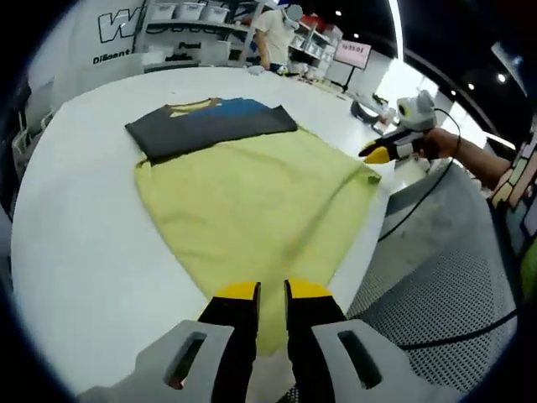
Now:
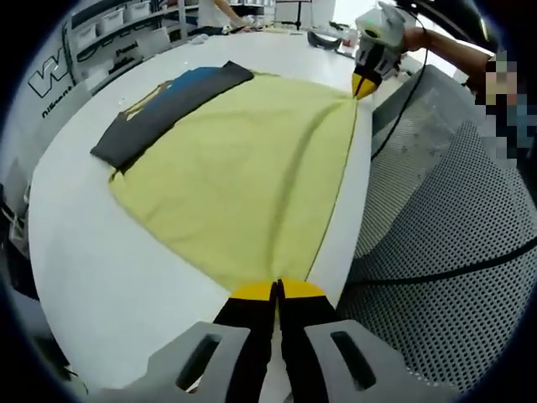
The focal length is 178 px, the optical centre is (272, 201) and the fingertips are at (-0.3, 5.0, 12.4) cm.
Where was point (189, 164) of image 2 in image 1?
[218, 189]
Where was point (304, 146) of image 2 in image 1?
[324, 212]
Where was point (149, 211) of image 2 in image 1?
[167, 214]
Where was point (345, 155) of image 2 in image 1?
[355, 231]
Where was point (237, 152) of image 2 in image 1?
[265, 197]
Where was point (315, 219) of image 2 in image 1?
[317, 276]
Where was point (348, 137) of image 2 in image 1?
[362, 215]
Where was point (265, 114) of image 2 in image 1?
[298, 171]
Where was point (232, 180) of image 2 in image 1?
[254, 221]
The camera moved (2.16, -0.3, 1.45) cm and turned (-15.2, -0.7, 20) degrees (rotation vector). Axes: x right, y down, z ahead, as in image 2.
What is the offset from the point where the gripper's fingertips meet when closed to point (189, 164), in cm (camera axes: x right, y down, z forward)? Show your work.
In image 1: (218, 189)
Lens distortion: too large to triangulate
Depth: about 17.2 cm
Right of the camera: about -8.8 cm
Down from the camera: about -3.8 cm
Offset = (right, down, depth) - fingertips = (-8.8, -3.8, 17.2) - (-0.3, 5.0, 12.4) = (-8.5, -8.8, 4.8) cm
If I closed now, would that point be between the fingertips? no
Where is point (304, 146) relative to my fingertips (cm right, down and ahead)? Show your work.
In image 1: (324, 212)
Lens distortion: small
Corrected for the turn = (324, 212) rotated by (15.2, 0.7, -20) degrees = (320, 145)
Parallax in x = 320 - 304 = 16 px
Pixels from centre = 320 - 272 = 48 px
Depth = (focal length * move right - pixels from centre * move ahead) / parallax = (178 * 2.16 - 48 * 1.45) / 16 = (384.48 - 69.6) / 16 = 314.88 / 16 = 19.7 cm
Right of the camera: about 3.7 cm
Down from the camera: about -6.3 cm
Offset = (right, down, depth) - fingertips = (3.7, -6.3, 19.7) - (-0.3, 5.0, 12.4) = (4.0, -11.3, 7.3) cm
If I closed now, would that point be between the fingertips? no
